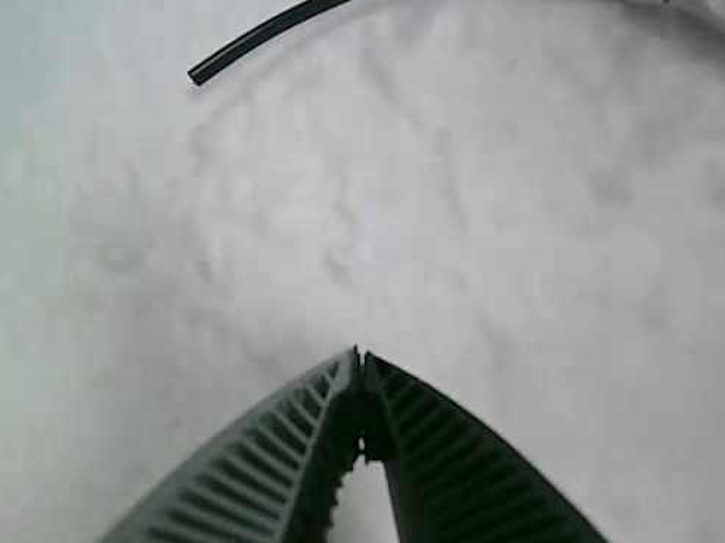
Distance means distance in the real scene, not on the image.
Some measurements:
How far off is the point at 52,540 from the point at 575,192?

14.9 cm.

Depth to the point at 93,11, please.

18.6 cm.

Work out whether the point at 105,379 or the point at 674,527 is the more distant one.

The point at 105,379.

What's the distance from my viewpoint to the point at 52,540?

17.0 cm.

